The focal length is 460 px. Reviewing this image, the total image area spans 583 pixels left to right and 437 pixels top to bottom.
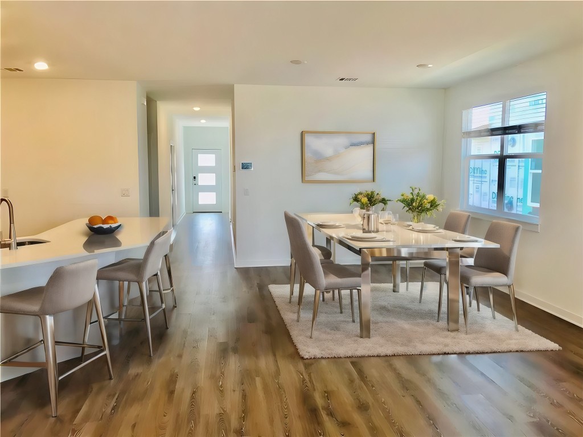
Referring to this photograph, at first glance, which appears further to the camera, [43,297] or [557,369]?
[557,369]

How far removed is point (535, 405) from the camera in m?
2.51

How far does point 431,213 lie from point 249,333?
1.86 metres

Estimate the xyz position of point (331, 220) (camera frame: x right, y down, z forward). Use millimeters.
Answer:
(398, 20, 4613)

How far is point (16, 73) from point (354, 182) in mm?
4252

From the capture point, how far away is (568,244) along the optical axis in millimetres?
4066

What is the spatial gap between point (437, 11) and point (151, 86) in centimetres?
393

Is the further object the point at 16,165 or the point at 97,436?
the point at 16,165

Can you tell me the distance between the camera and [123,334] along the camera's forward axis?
11.7 ft

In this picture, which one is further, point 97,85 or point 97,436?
point 97,85

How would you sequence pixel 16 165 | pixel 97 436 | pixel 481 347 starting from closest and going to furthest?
pixel 97 436 < pixel 481 347 < pixel 16 165

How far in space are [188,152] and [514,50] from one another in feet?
35.8

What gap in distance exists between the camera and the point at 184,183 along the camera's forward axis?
13.5m

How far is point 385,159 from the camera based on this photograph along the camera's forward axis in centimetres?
631

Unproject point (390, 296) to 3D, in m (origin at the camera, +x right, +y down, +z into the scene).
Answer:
(0.99, 0.78, 4.60)

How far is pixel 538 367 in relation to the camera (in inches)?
118

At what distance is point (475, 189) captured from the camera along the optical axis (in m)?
5.59

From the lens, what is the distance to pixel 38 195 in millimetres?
5594

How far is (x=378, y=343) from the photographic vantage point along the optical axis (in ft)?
11.0

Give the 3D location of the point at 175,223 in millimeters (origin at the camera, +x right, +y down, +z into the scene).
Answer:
(-2637, 110, 10383)

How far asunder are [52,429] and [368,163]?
4922 millimetres

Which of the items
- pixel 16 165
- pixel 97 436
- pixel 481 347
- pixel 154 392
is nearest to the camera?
pixel 97 436

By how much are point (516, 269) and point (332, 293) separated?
1.97 meters
